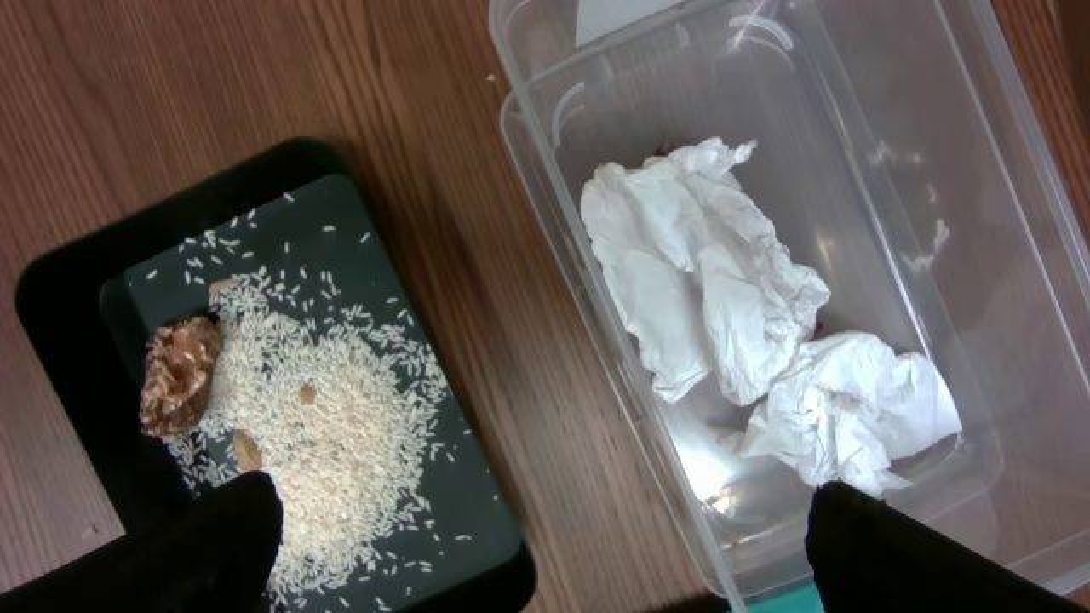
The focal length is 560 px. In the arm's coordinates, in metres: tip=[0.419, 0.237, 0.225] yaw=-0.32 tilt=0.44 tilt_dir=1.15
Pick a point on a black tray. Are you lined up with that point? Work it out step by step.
Black tray: pixel (92, 305)
Where the gripper would land: (527, 357)
Gap right in the image ≈ -0.249 m
Gap up in the image ≈ 0.028 m
Image right, in the arm's axes = (cos(yaw), sin(yaw)) = (cos(-0.32), sin(-0.32)) = (0.949, -0.315)
Image up, in the arm's axes = (-sin(yaw), cos(yaw)) = (0.315, 0.949)
Move = gap right · image right + gap up · image up = -0.249 · (0.949, -0.315) + 0.028 · (0.315, 0.949) = (-0.227, 0.105) m
New position = tip + move = (0.419, 0.237) + (-0.227, 0.105) = (0.192, 0.342) m
Distance to move = √((-0.227)² + 0.105²) = 0.250 m
Lined up (within 0.02 m)? 0.250 ≥ 0.02, so no
